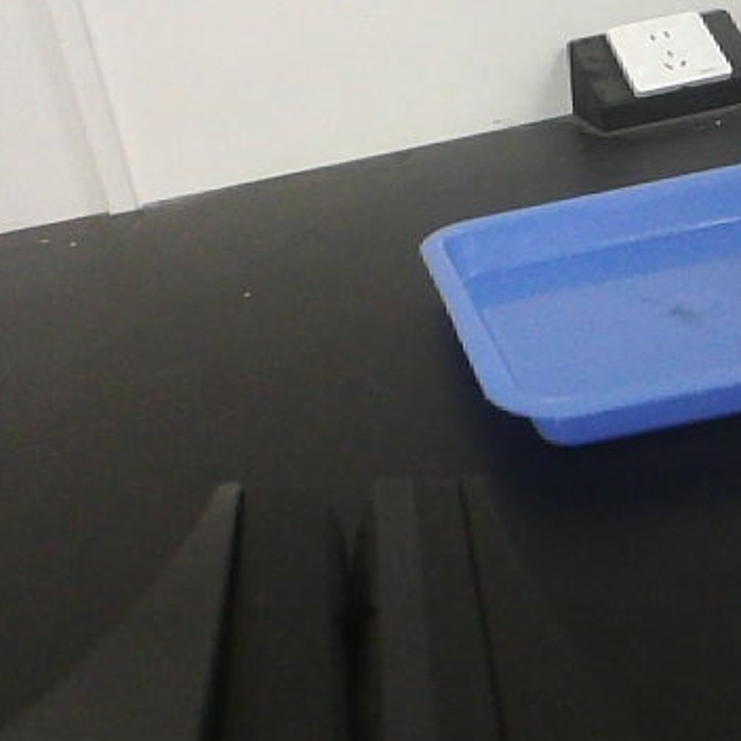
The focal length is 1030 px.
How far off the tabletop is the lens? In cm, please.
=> 24.8
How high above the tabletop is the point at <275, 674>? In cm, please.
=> 18.9
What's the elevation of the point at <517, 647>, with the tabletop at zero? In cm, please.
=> 18.7
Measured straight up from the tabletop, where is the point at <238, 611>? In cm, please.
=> 19.0
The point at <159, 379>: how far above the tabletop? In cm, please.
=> 0.0
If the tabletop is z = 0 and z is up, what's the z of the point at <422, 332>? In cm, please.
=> 0.0
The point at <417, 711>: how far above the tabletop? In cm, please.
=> 18.9
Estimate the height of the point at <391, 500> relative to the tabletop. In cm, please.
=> 18.8
